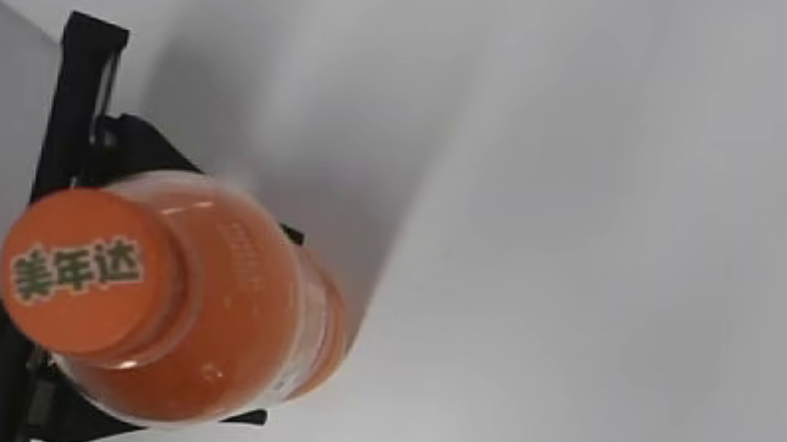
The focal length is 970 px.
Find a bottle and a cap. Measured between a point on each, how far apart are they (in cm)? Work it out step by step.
Bottle: at (161, 286), depth: about 16.7 cm
Cap: at (86, 272), depth: about 16.5 cm
Gap across the image: about 1.3 cm
Depth gap = 16.7 - 16.5 = 0.2 cm
Straight-line distance = sqrt(gap across the image^2 + depth gap^2) = sqrt(1.3^2 + 0.2^2) = 1.3 cm
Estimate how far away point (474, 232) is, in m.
0.398
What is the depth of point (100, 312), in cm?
16.5
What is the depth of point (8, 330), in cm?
28.1
